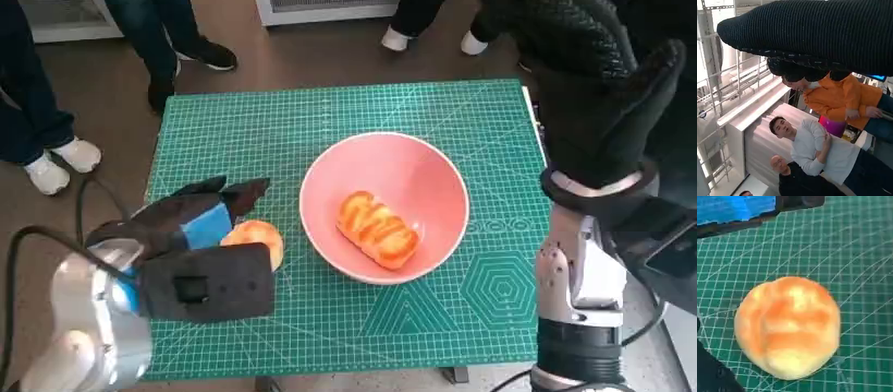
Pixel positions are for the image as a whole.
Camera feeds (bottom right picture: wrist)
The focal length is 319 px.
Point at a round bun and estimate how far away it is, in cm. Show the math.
Location: (788, 327)
Opposite edges: (734, 328), (839, 328)
Size in the image = 839 - 734 = 105 px
True size ≈ 7.5 cm
Depth = focal length × true size / size in the image = 319 × 7.5 / 105 = 22.8 cm
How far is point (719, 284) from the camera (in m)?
0.305
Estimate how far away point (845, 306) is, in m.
0.270
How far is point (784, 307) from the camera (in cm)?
21.7
